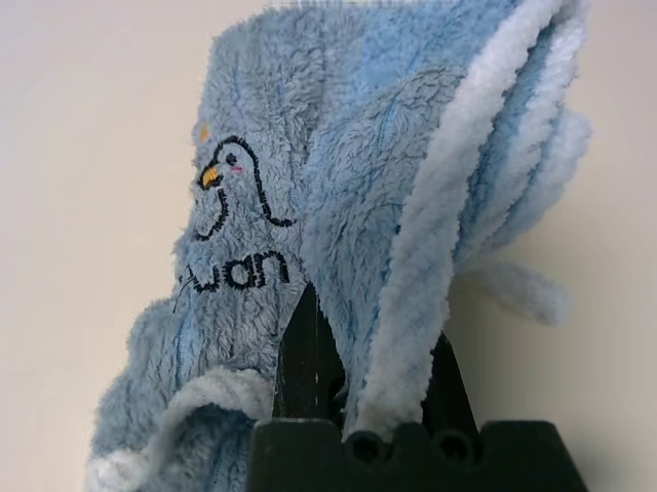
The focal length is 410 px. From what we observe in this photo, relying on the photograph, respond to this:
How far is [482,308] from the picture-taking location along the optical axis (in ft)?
0.407

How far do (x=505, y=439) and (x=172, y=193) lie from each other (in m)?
0.121

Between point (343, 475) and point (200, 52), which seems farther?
point (200, 52)

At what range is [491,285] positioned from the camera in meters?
0.125

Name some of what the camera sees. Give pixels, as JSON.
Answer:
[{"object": "rag", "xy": [339, 196]}]

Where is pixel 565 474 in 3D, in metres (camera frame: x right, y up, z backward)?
(0.033, -0.031, -0.055)

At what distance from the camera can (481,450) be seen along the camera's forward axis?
0.193 ft

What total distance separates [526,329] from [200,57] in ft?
0.498

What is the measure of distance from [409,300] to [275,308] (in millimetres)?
38

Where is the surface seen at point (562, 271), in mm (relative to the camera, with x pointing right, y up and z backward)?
(75, -8, -126)

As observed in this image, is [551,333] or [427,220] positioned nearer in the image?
[427,220]

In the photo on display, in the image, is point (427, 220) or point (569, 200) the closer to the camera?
point (427, 220)

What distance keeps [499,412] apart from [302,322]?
0.069 m

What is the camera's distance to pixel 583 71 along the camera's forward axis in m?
0.149

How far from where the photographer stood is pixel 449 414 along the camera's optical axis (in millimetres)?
73

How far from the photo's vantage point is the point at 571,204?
13.3 centimetres

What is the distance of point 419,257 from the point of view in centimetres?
7.7

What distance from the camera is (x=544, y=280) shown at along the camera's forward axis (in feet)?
0.411
